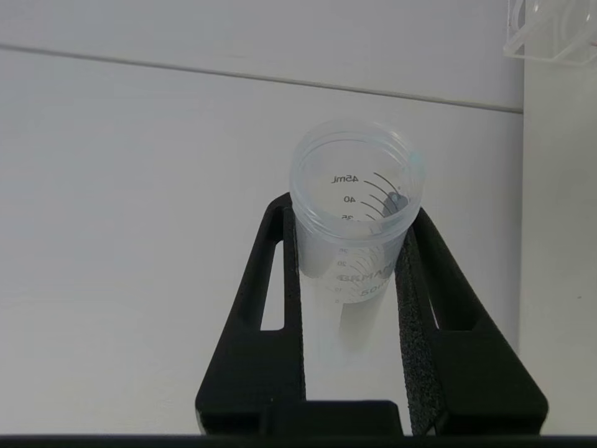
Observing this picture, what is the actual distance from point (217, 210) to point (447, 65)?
0.281 m

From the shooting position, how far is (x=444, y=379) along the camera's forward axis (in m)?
0.067

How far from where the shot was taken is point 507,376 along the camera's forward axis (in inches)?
2.64

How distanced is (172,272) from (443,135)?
29.6cm

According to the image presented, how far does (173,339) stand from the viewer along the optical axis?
14.23 inches

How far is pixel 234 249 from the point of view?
37.8 cm

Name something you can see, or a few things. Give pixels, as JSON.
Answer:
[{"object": "empty-looking test tube", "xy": [355, 208]}]

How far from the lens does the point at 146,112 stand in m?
0.391

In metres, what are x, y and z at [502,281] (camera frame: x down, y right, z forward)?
(0.056, 0.198, 0.383)

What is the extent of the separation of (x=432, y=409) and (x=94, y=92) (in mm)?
423

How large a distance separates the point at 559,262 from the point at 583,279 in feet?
0.100

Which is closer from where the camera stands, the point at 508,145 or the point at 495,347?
the point at 495,347

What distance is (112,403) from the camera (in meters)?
0.351

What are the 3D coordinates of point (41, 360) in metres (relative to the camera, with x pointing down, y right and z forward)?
(0.121, -0.227, 0.359)

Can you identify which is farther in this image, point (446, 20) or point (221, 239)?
point (446, 20)

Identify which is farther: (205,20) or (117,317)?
(205,20)

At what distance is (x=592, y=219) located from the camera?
305mm

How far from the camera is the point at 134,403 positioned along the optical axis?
351 mm
